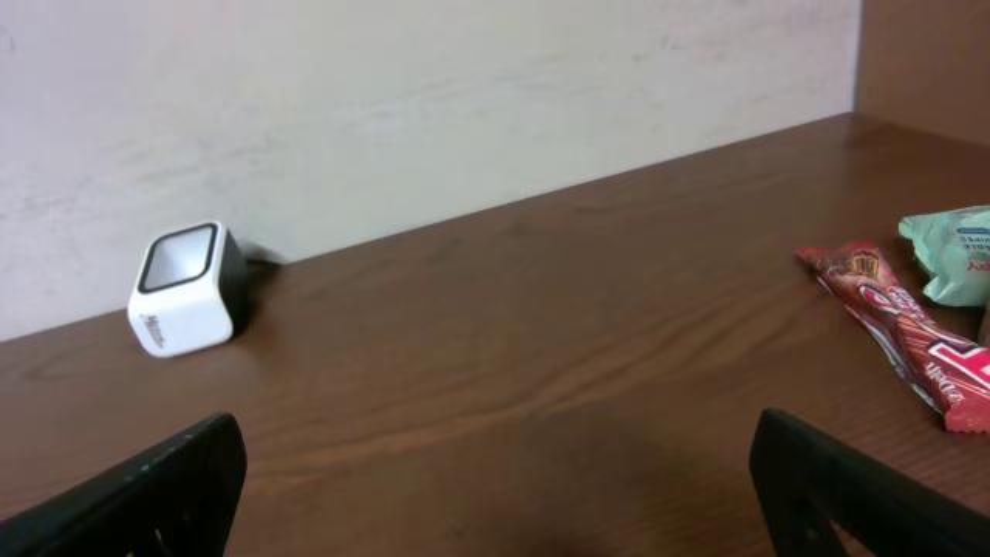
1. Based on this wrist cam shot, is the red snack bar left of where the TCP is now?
no
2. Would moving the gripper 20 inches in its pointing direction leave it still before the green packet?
no
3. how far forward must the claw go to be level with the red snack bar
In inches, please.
6.2 inches
